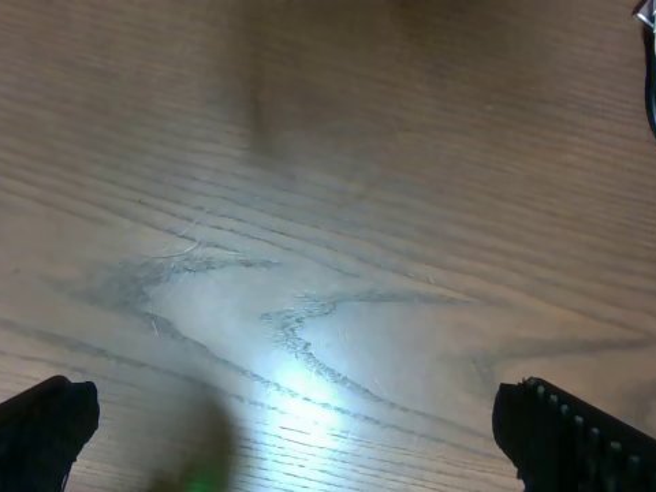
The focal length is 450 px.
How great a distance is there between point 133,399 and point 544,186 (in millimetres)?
254

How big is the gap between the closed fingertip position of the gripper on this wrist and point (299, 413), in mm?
176

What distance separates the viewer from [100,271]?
0.752ft

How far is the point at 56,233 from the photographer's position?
0.223 metres

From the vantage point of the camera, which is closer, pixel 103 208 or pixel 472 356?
pixel 103 208

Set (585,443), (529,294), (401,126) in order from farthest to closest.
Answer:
1. (529,294)
2. (401,126)
3. (585,443)

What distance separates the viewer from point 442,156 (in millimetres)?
225

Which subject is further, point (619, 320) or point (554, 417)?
point (619, 320)

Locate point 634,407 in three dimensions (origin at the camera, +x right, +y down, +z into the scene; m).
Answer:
(0.178, 0.094, 0.269)

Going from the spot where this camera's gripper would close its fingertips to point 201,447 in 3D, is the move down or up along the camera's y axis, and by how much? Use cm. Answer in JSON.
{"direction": "down", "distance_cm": 8.8}

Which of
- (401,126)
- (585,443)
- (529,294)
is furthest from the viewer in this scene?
(529,294)

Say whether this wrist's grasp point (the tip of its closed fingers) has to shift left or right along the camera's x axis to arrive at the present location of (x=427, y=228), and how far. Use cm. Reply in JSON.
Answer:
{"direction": "right", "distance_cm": 5.8}

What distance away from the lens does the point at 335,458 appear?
26.8cm

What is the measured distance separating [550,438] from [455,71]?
181 millimetres

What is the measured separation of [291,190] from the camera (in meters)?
0.224

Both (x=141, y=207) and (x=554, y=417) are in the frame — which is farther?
(x=141, y=207)

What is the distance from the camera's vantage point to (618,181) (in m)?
0.233

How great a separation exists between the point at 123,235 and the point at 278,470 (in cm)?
16.7

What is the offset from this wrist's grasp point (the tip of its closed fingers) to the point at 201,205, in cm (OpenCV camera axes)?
(-5.7, -5.4, 12.9)

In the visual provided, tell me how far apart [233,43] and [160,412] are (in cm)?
20.6

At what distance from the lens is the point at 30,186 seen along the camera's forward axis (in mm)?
216

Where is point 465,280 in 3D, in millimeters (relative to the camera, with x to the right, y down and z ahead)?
(73, 19, 242)

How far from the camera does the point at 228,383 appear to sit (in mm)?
251

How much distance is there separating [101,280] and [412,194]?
17.0cm

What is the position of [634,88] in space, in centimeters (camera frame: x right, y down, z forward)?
(14.6, -7.6, 22.2)

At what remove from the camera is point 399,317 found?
0.246m

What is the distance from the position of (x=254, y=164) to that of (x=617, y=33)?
181 millimetres
